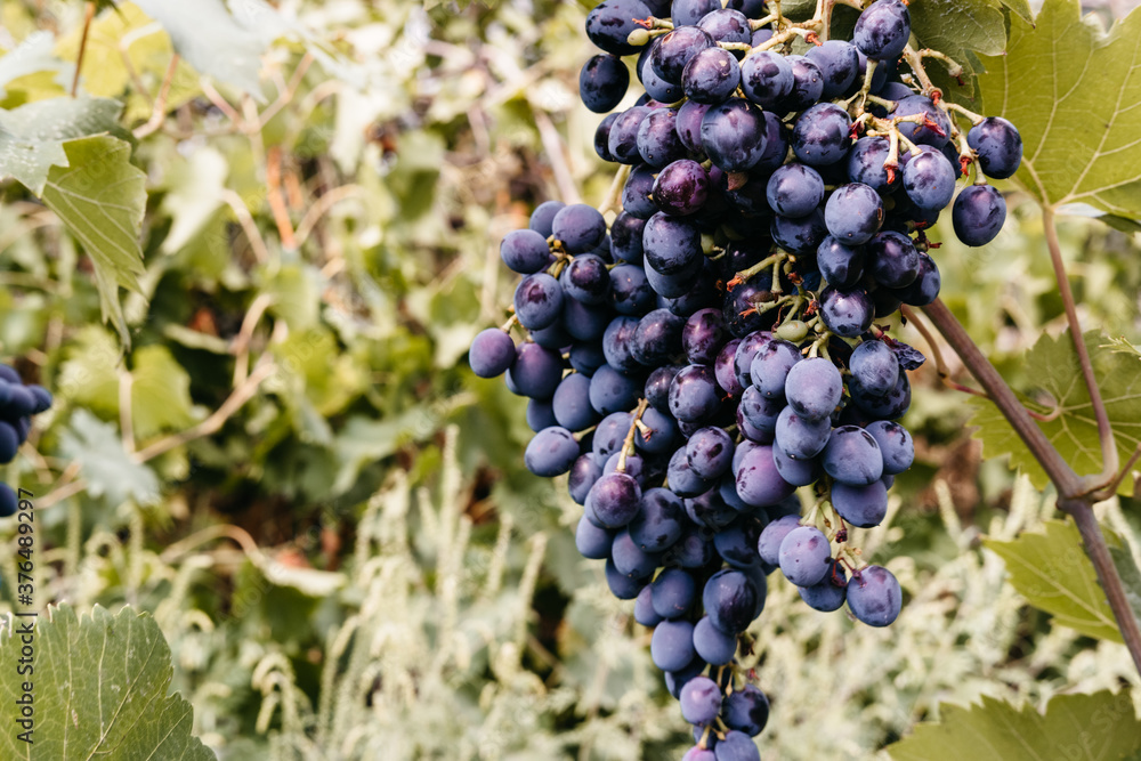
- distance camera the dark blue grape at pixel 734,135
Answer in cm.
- 24.4cm.
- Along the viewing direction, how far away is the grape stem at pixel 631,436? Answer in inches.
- 11.4in.
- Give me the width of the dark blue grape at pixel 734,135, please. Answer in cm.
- 1.7cm.
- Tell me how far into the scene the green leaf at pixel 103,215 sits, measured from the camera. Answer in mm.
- 338mm.
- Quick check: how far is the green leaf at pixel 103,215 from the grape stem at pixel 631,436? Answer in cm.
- 19.1cm.
